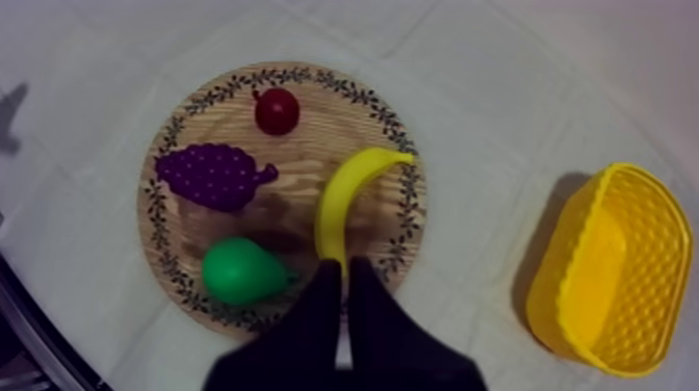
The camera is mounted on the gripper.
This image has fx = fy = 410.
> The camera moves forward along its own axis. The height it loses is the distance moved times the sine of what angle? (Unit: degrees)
75
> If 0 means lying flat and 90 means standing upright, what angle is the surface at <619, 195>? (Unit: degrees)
82
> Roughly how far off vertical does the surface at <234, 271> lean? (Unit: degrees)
79
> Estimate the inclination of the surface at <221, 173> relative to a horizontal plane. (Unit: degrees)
7
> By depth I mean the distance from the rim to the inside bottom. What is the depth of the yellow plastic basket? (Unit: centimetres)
10.5
